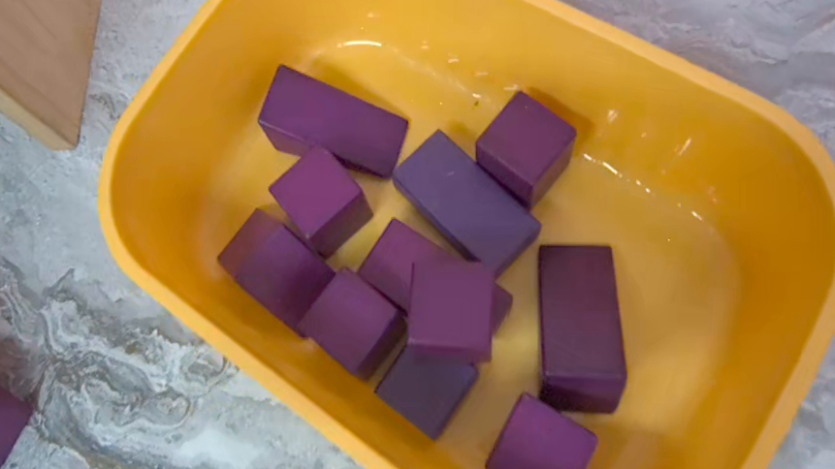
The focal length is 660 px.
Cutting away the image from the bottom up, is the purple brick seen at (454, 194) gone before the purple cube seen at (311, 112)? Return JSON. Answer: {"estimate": "yes"}
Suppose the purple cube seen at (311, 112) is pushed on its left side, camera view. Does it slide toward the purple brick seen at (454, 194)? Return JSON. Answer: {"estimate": "yes"}
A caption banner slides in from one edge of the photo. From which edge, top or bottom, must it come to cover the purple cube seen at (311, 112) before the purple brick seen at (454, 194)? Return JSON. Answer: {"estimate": "top"}
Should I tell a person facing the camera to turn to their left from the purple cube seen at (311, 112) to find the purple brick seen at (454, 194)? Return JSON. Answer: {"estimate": "yes"}
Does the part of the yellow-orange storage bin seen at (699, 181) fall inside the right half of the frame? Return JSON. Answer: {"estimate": "yes"}
